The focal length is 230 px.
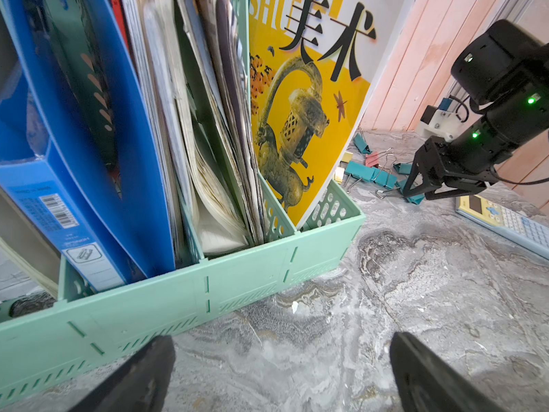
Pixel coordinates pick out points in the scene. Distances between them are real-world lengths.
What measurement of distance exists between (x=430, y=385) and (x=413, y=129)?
78.0cm

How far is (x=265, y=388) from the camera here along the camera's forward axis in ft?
0.63

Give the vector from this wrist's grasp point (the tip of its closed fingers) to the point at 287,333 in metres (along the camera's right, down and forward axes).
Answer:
(0.009, 0.064, 0.129)

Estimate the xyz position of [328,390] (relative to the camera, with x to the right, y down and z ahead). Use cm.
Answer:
(4.7, 15.1, 19.6)

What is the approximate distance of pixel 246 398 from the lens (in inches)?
7.25

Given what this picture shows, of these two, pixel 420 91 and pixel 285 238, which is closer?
pixel 285 238

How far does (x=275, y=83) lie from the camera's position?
0.889 ft

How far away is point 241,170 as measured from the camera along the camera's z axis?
0.17m

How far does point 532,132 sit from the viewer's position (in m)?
0.25

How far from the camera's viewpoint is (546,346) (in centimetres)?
25.9

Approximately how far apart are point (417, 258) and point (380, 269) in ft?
0.23

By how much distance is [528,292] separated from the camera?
31.1cm

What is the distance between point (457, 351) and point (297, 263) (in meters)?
0.20

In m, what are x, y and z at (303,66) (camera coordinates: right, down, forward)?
(0.029, -0.132, 0.237)

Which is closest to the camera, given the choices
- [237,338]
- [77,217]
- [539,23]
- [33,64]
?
[33,64]

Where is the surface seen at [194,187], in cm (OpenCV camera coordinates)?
(-6.5, -1.4, 19.3)

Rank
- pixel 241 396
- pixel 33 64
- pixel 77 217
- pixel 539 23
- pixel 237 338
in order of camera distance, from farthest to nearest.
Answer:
pixel 539 23 > pixel 237 338 > pixel 241 396 > pixel 77 217 > pixel 33 64

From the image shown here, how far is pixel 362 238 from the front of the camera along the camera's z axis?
0.33m

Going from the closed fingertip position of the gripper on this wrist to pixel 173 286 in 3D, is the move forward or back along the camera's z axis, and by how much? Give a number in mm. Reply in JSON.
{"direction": "forward", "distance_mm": 65}

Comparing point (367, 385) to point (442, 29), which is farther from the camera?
point (442, 29)

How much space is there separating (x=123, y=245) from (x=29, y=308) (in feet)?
0.50

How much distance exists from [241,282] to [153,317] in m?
0.07

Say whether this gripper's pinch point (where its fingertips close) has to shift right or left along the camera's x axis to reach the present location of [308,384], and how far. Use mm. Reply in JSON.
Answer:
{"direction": "right", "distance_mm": 27}

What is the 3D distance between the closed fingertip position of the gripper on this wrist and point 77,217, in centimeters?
11.5

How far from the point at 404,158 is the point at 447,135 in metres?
0.15

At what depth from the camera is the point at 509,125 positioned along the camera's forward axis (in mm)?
259
